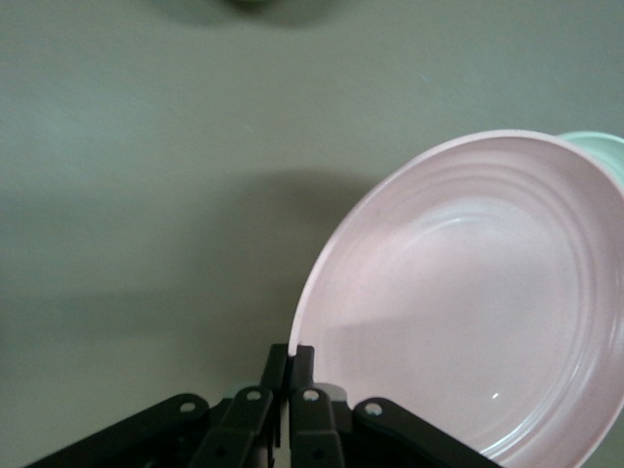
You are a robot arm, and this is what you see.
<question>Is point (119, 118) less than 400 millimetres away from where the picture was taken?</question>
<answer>Yes</answer>
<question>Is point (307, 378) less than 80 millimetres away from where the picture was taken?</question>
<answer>No</answer>
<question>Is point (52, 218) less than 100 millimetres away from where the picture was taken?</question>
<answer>No</answer>
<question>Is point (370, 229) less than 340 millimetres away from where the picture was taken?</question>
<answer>Yes</answer>
